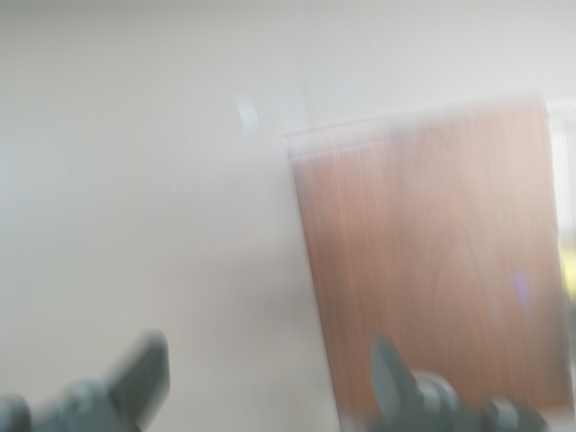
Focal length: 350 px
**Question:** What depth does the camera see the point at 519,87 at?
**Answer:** Approx. 53.1cm

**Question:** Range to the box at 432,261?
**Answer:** Approx. 35.9cm

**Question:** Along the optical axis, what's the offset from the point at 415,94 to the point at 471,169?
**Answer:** Approx. -19.1cm

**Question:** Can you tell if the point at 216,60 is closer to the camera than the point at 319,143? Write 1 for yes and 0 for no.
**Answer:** 0

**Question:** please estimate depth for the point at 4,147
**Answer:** Approx. 56.6cm

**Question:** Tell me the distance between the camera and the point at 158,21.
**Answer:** Approx. 53.3cm

